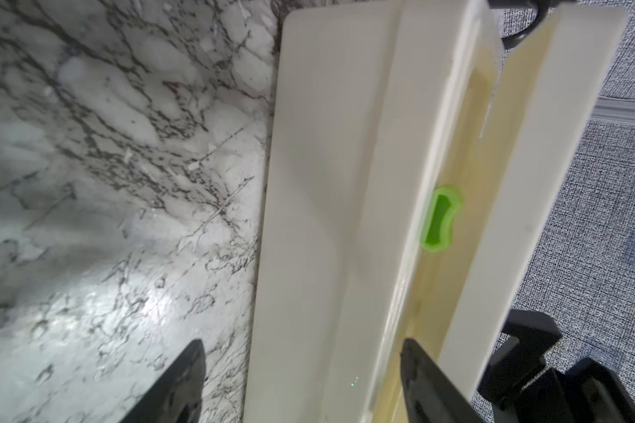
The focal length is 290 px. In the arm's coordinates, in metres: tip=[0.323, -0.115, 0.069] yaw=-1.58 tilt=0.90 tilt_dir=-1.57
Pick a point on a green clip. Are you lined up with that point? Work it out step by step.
Green clip: pixel (445, 204)
Spot straight below the gripper: (194, 273)
Offset right in the image ~ 0.052 m
Offset up in the image ~ 0.037 m
Image right, in the arm's axes = (cos(yaw), sin(yaw)) = (cos(-1.58), sin(-1.58)) = (-0.009, -1.000)
Image up, in the arm's axes = (-sin(yaw), cos(yaw)) = (1.000, -0.009)
Move = offset right * image right + offset up * image up = 0.052 * (-0.009, -1.000) + 0.037 * (1.000, -0.009) = (0.037, -0.052) m
New position = tip + move = (0.323, -0.115) + (0.037, -0.052) = (0.360, -0.167) m
Distance to move = sqrt(0.037**2 + (-0.052)**2) = 0.064 m
Lined up (within 0.02 m)? 0.064 >= 0.02, so no
